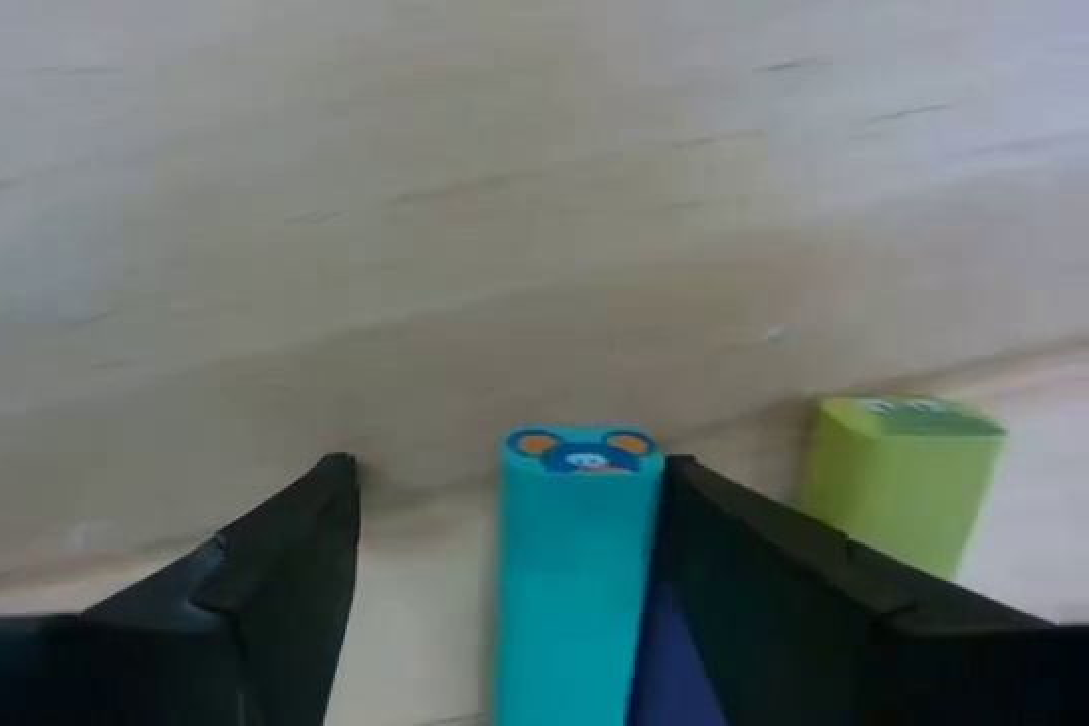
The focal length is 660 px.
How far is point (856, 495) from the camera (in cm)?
10.2
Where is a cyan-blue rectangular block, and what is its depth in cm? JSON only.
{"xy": [581, 472], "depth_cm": 9.9}
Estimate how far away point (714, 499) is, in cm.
8.6
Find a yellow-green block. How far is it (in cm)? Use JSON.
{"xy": [904, 452], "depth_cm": 9.9}
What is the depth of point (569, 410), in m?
0.111
